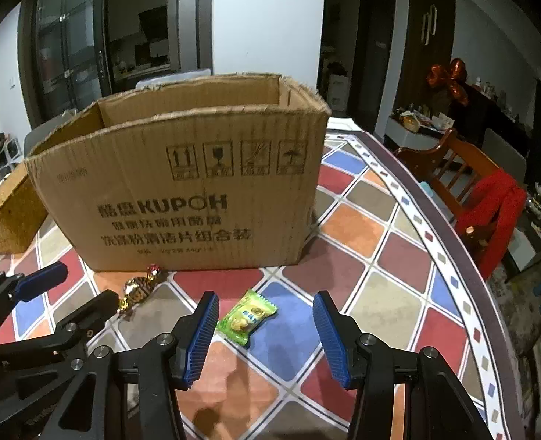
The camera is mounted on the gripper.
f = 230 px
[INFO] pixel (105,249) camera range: 17 centimeters
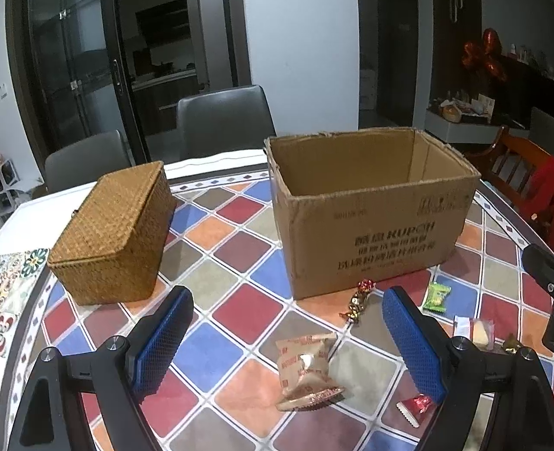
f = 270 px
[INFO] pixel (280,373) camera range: 23 centimeters
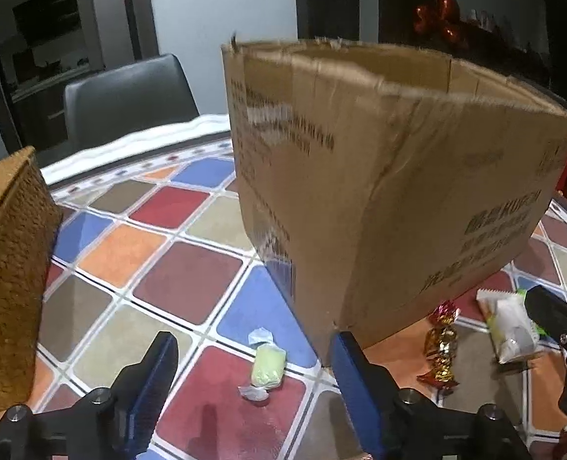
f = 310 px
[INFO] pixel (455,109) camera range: 8 centimeters
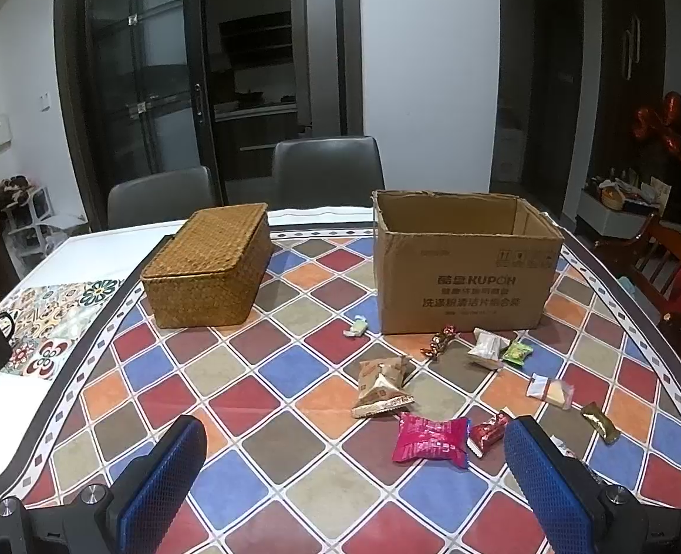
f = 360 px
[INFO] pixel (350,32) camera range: 125 centimeters
